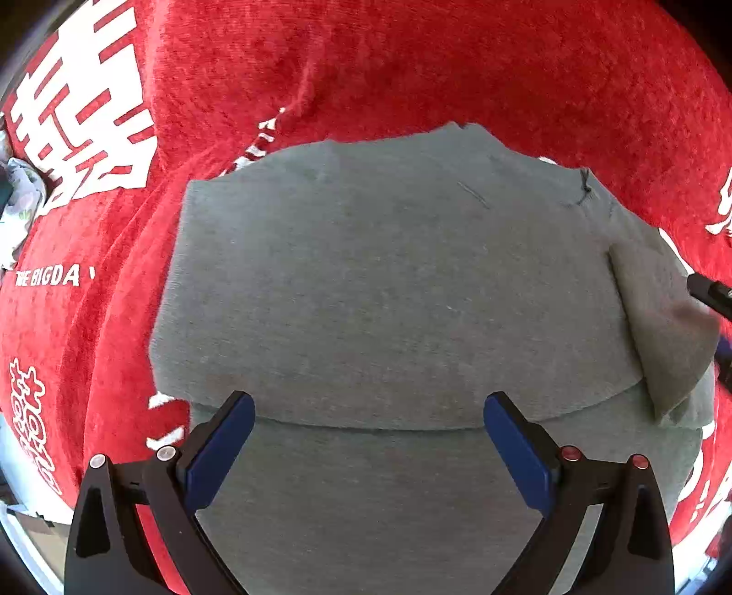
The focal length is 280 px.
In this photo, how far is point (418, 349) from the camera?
141 mm

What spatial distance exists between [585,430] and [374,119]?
0.881ft

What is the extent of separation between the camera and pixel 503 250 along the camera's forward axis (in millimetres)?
157

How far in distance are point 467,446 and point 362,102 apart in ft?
0.793

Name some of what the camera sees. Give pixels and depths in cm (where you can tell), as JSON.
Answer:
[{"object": "grey garment", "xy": [394, 275], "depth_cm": 15.2}, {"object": "red cloth", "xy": [412, 60]}]

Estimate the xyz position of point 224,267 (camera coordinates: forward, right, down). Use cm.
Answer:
(15.1, -8.5, -2.7)

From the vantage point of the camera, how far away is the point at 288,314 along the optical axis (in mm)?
145

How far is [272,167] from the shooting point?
0.586 feet

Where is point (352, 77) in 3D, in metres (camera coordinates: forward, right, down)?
(0.152, -0.011, -0.169)

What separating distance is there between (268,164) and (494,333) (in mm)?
192

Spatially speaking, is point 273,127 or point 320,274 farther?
point 273,127

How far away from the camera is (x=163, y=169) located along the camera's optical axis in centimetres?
23.3

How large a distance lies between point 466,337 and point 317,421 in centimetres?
8.8

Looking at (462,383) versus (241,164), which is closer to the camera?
(462,383)

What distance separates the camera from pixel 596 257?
15.7 cm

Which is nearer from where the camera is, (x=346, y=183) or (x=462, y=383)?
(x=462, y=383)

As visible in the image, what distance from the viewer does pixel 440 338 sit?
0.468 feet

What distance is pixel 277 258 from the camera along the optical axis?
154mm
